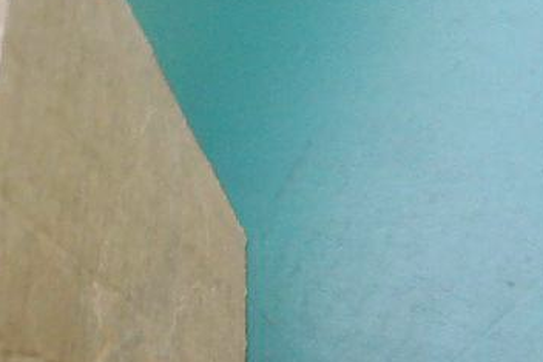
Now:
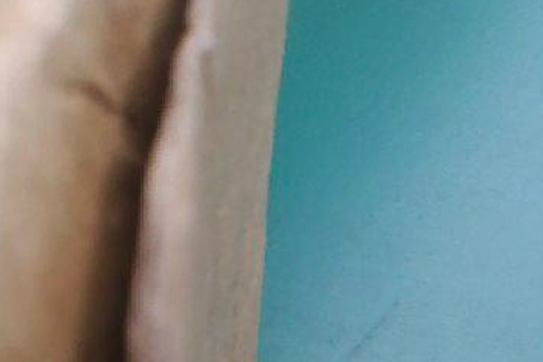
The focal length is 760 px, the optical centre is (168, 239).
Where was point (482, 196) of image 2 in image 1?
[371, 25]
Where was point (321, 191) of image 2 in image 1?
[229, 58]
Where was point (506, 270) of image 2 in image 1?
[399, 89]
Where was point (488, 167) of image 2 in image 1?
out of view
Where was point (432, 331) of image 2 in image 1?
[341, 160]
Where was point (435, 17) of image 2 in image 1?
out of view
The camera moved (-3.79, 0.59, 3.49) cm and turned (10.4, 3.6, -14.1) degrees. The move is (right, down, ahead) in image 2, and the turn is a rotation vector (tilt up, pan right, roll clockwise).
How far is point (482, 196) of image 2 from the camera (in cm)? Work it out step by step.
Match in image 1: (371, 25)
Lens distortion: small
With the camera's turn undone = (371, 25) rotated by (-10.4, -3.6, 14.1) degrees = (343, 216)
Disparity in x = 343 - 482 = -139 px
Pixels from centre = 343 - 168 = 175 px
Depth = (focal length · move right - pixels from centre · move ahead) / disparity = (760 · (-3.79) - 175 · 3.49) / (-139) = (-2880.4 - 610.75) / (-139) = -3491.15 / (-139) = 25.1 cm
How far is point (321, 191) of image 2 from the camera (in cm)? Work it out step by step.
Match in image 1: (229, 58)
Lens distortion: small
With the camera's turn undone = (229, 58) rotated by (-10.4, -3.6, 14.1) degrees = (205, 212)
Disparity in x = 205 - 321 = -116 px
Pixels from centre = 205 - 168 = 37 px
Depth = (focal length · move right - pixels from centre · move ahead) / disparity = (760 · (-3.79) - 37 · 3.49) / (-116) = (-2880.4 - 129.13) / (-116) = -3009.53 / (-116) = 25.9 cm
